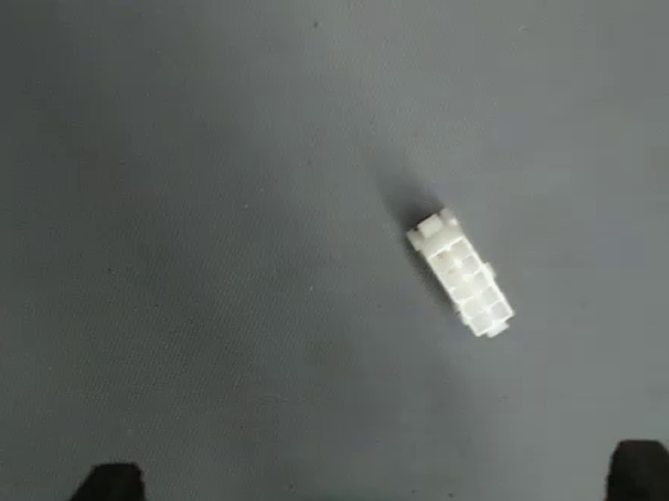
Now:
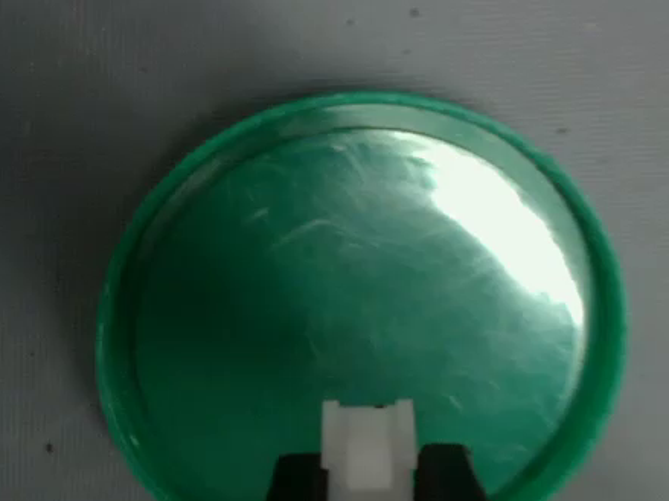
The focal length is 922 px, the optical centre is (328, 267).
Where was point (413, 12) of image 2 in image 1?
[450, 494]
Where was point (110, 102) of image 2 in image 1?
[263, 500]
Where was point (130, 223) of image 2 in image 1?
out of view
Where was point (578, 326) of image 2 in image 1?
out of view
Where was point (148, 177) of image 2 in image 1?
out of view
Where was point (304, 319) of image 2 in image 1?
out of view
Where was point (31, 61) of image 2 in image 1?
[226, 468]
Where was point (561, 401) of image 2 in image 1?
out of view
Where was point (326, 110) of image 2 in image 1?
out of view
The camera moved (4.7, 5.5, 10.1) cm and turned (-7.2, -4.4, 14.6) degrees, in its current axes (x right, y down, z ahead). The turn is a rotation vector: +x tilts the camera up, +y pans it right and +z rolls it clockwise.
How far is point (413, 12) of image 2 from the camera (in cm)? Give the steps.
In image 1: (450, 494)
Lens distortion: small
Corrected for the turn = (450, 494) rotated by (7.2, 4.4, -14.6) degrees = (558, 331)
Shift in y = 331 - 12 = 319 px
Pixels from centre = 331 - 267 = 64 px
Depth = (focal length × move down - pixels from centre × move ahead) / shift = (922 × 5.5 - 64 × 10.1) / 319 = (5071 - 646.4) / 319 = 4424.6 / 319 = 13.9 cm
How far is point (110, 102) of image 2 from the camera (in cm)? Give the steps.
In image 1: (263, 500)
Lens distortion: small
Corrected for the turn = (263, 500) rotated by (7.2, 4.4, -14.6) degrees = (379, 381)
Shift in y = 381 - 102 = 279 px
Pixels from centre = 381 - 267 = 114 px
Depth = (focal length × move down - pixels from centre × move ahead) / shift = (922 × 5.5 - 114 × 10.1) / 279 = (5071 - 1151.4) / 279 = 3919.6 / 279 = 14.0 cm
